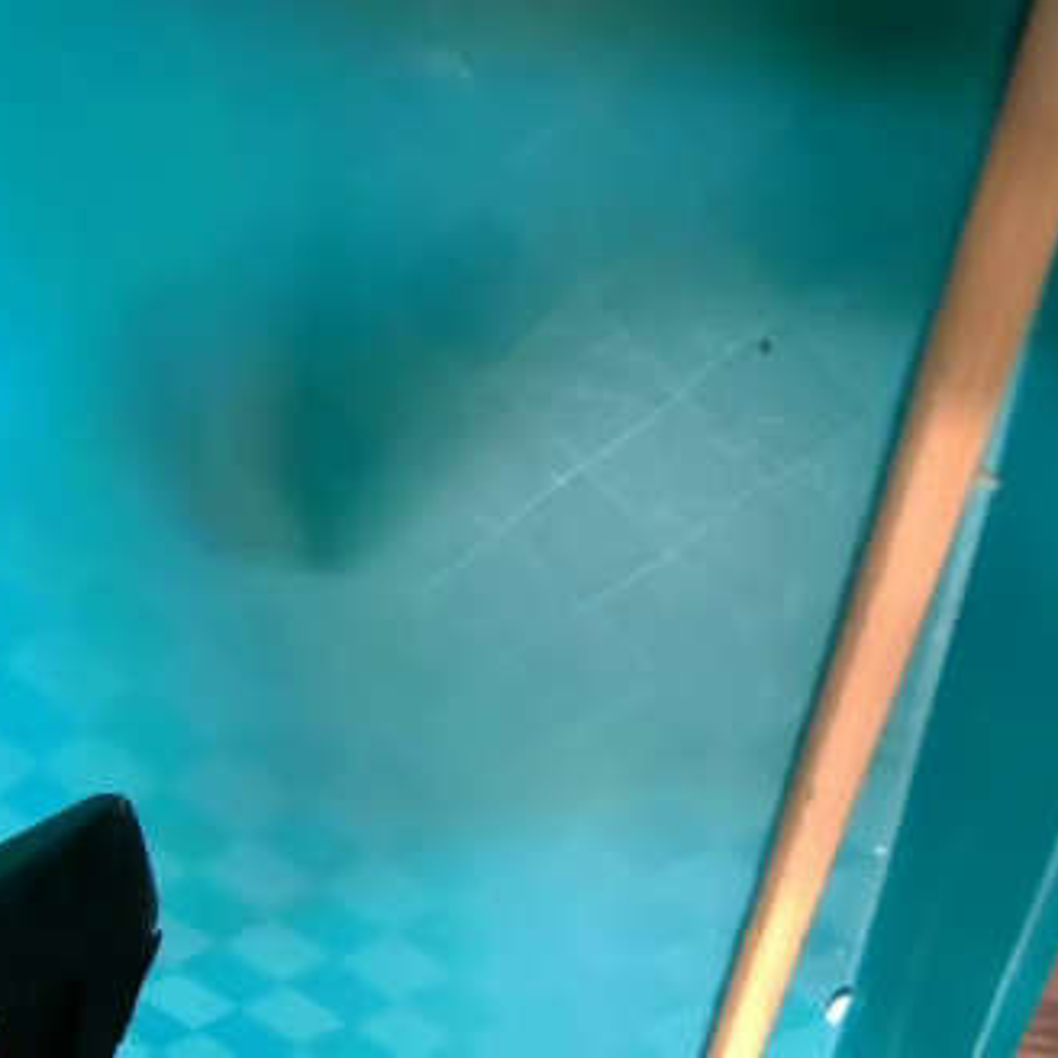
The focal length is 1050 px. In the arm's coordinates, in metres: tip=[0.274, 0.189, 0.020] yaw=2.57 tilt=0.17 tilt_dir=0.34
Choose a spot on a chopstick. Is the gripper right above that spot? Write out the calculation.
Chopstick: pixel (946, 446)
Going straight down, the gripper lands at: (669, 668)
Gap right in the picture ≈ 0.025 m
Gap up in the picture ≈ 0.031 m
Picture right, in the arm's axes = (cos(yaw), sin(yaw)) = (cos(2.57), sin(2.57)) = (-0.841, 0.541)
Picture up, in the arm's axes = (-sin(yaw), cos(yaw)) = (-0.541, -0.841)
Move = gap right × picture right + gap up × picture up = 0.025 × (-0.841, 0.541) + 0.031 × (-0.541, -0.841) = (-0.038, -0.013) m
Goal = tip + move = (0.274, 0.189) + (-0.038, -0.013) = (0.236, 0.176) m
Length of the move = √((-0.038)² + (-0.013)²) = 0.040 m
Lined up (within 0.02 m)? 0.040 ≥ 0.02, so no
